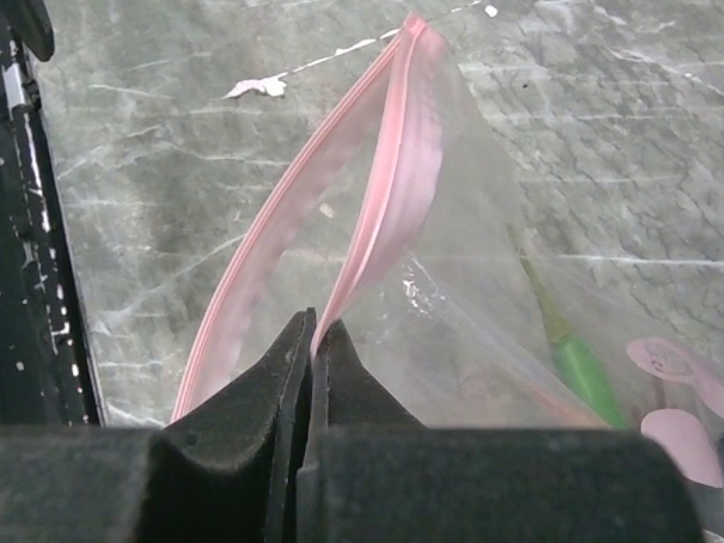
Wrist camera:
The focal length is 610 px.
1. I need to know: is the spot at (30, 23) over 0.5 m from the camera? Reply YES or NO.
NO
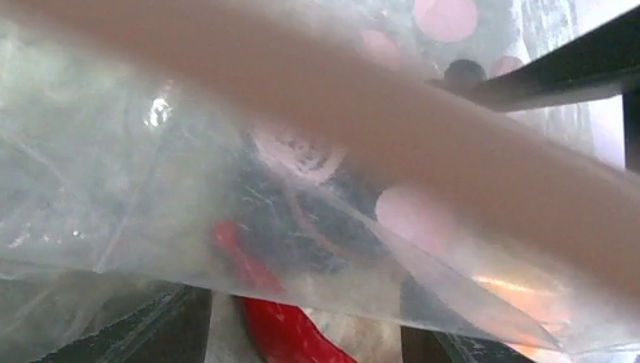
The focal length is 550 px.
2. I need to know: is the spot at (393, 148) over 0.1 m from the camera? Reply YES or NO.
YES
